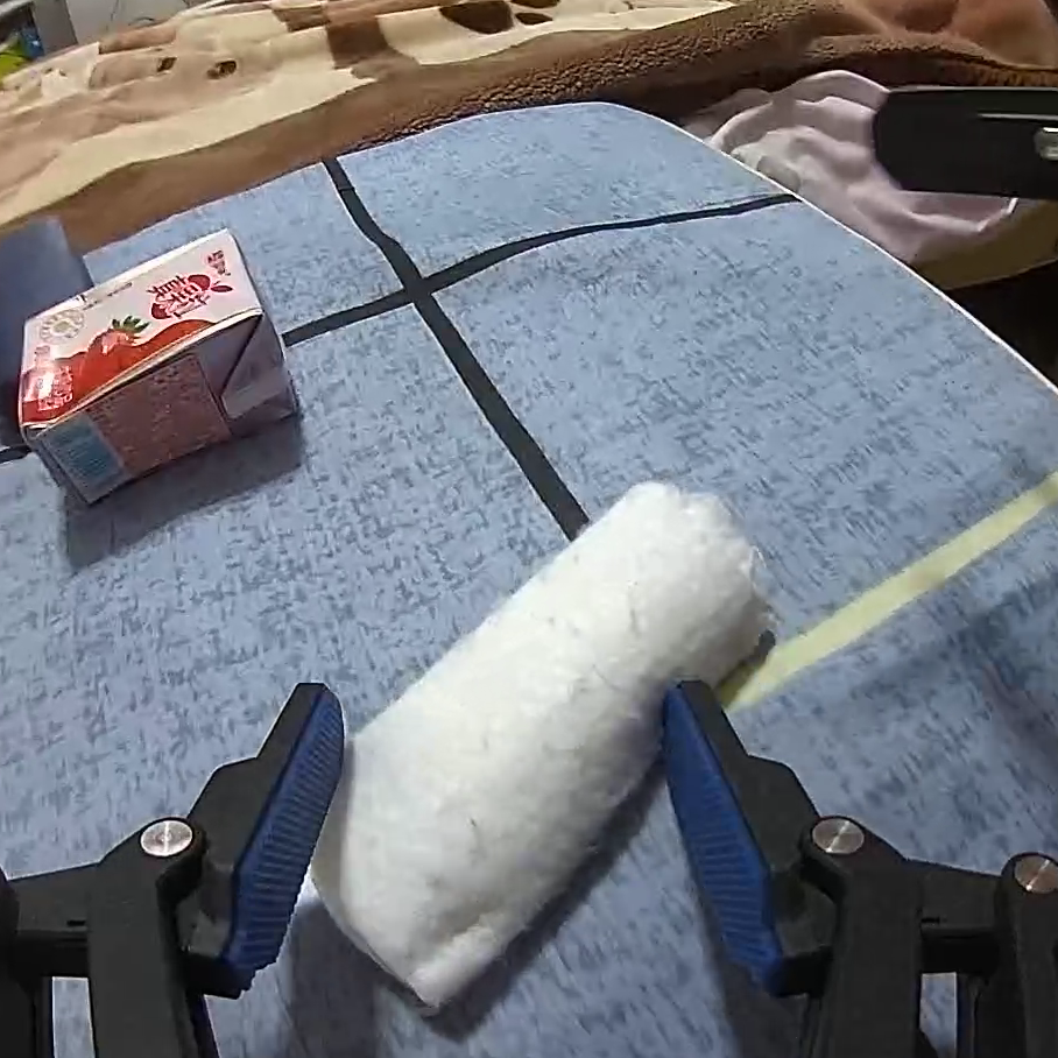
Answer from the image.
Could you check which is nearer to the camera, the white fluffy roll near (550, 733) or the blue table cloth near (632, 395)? The white fluffy roll
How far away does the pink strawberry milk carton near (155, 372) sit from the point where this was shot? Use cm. About 16 cm
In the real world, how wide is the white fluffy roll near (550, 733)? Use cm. About 4 cm
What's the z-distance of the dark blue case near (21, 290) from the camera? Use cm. About 22 cm
